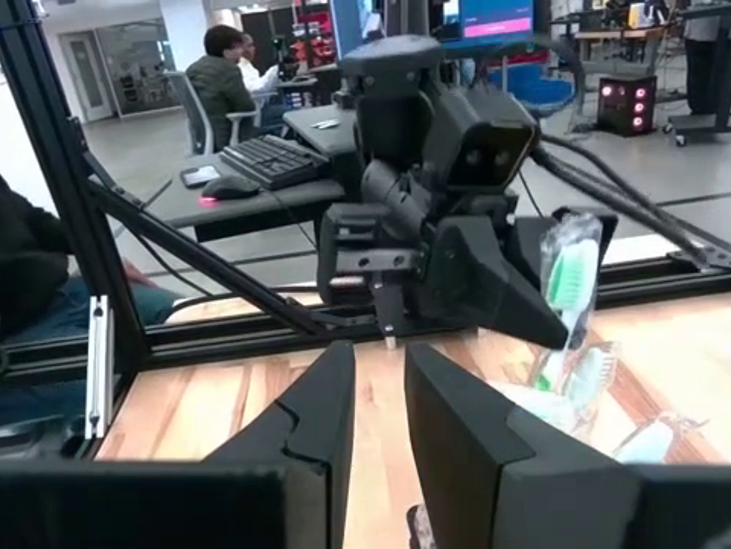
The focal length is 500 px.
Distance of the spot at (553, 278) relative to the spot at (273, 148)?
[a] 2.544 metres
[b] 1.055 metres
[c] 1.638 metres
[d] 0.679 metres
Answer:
b
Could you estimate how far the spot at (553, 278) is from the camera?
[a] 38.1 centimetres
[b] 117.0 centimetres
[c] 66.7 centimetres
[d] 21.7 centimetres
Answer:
d
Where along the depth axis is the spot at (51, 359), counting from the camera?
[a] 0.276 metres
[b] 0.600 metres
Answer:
b
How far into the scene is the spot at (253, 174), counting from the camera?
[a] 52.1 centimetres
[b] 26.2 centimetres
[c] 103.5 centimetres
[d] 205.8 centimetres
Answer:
c
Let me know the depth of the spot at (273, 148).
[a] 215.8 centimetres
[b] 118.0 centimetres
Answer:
b
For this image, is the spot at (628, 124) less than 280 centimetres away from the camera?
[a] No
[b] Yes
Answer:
a
